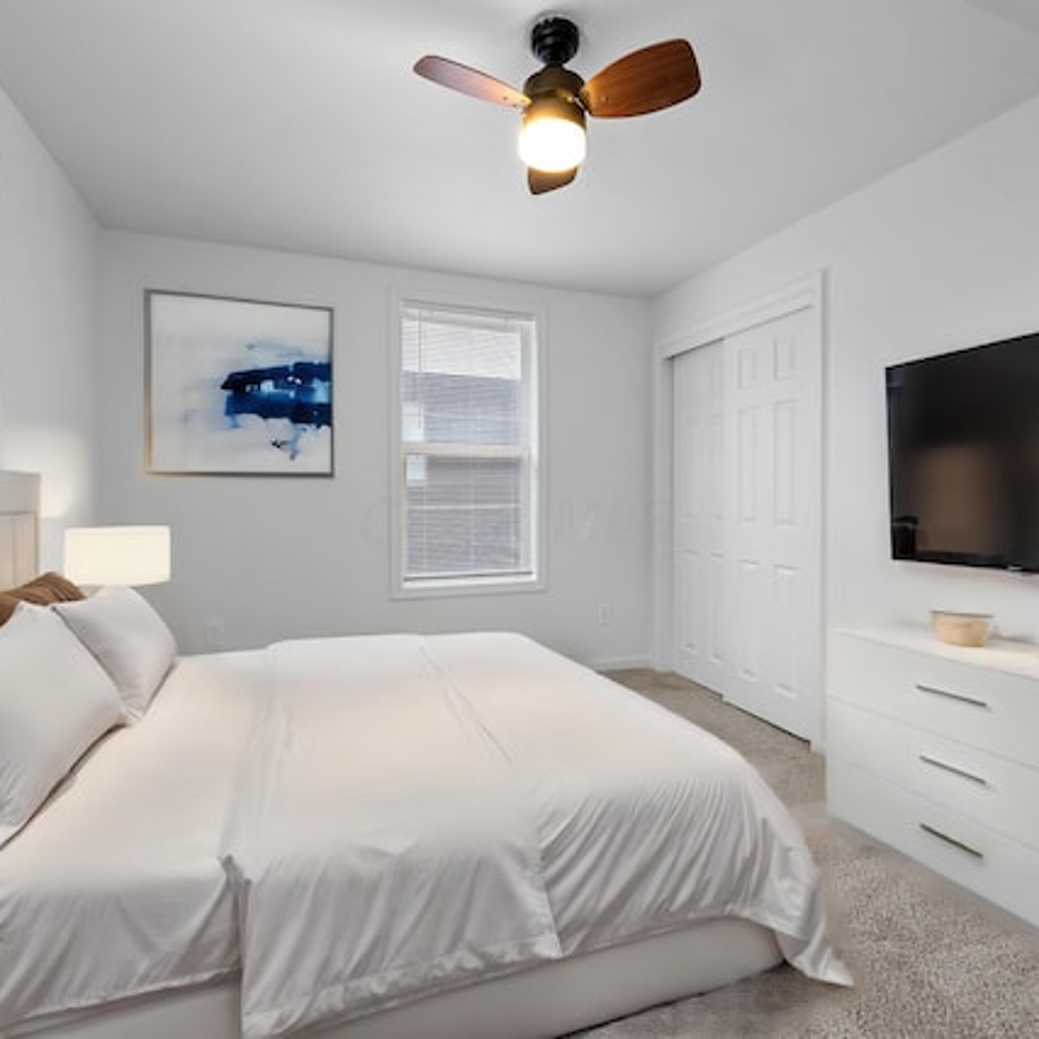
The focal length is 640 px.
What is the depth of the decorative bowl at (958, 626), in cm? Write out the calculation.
Edges: (932, 627), (993, 631)
True size ≈ 20.2 cm
Apparent size = √((993 − 932)² + (631 − 627)²) = 61 px
Distance from the camera = focal length × true size / apparent size = 640 × 20.2 / 61 = 211.9 cm
